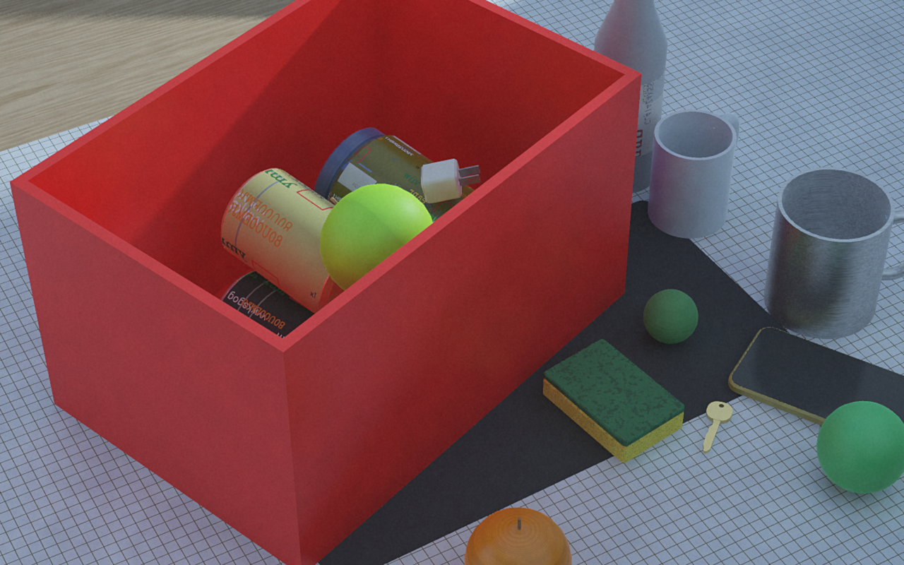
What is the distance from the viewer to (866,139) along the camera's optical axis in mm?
1726

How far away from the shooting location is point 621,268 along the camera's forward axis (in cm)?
155.2

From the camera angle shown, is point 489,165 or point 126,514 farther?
point 489,165

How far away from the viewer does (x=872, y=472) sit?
1379 millimetres

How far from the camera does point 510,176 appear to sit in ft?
4.408

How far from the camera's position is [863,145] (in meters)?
1.719

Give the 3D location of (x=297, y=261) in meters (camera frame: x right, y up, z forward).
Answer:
(-0.112, 0.015, 1.410)

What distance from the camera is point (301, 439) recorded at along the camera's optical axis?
4.201 feet

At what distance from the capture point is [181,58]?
291.3cm

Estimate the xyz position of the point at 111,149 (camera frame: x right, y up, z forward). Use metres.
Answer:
(-0.244, 0.095, 1.394)

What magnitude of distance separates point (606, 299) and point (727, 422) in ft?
0.496

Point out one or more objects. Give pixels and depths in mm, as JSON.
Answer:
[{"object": "charger", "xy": [446, 180], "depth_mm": 1435}, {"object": "can", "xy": [281, 235], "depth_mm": 1418}]

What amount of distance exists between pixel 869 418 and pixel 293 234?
0.434 meters

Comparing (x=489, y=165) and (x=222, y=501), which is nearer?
(x=222, y=501)

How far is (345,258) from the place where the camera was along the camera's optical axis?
4.372 ft

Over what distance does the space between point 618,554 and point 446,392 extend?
0.556 ft

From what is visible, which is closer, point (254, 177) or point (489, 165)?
point (254, 177)

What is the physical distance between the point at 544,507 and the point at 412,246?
0.242 meters
